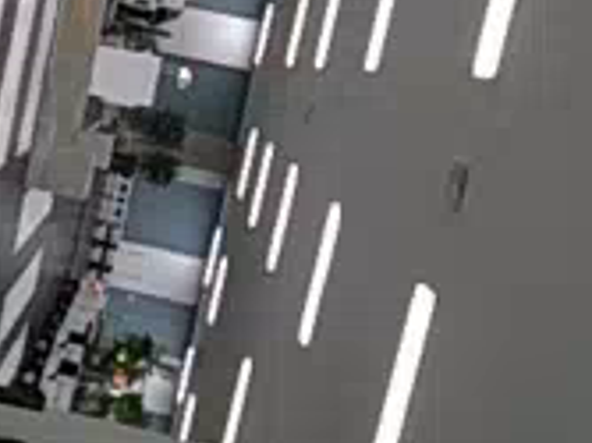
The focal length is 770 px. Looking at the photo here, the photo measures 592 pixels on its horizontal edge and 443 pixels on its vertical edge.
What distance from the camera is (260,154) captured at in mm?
12142

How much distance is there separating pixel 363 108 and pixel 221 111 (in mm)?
8489

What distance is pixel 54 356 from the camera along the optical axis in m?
9.325

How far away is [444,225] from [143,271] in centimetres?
1153.8

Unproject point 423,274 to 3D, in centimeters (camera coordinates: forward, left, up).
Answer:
(463.3, -68.6, -28.7)

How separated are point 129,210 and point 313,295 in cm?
904.9

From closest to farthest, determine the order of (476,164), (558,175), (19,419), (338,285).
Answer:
(19,419), (558,175), (476,164), (338,285)

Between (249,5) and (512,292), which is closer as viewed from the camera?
(512,292)

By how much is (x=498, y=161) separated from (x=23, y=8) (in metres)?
3.045

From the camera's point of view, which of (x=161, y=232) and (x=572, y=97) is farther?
(x=161, y=232)

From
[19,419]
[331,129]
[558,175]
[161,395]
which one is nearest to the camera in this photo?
[19,419]

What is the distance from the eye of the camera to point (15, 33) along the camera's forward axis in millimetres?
4692

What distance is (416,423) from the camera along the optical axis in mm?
4268

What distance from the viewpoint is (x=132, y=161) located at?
14694 mm

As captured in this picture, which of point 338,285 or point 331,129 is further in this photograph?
point 331,129

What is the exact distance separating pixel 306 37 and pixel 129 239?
6.894 m

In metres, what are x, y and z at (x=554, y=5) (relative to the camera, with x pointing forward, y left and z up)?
(3.718, -1.151, 0.992)

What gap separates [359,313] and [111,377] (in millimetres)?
5861

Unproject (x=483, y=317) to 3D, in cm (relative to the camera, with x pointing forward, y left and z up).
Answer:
(380.2, -81.9, -42.1)

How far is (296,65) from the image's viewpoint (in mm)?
10324

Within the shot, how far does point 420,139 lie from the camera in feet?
16.876

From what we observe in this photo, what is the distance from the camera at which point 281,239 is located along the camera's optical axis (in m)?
8.929

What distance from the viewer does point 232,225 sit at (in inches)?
519.95
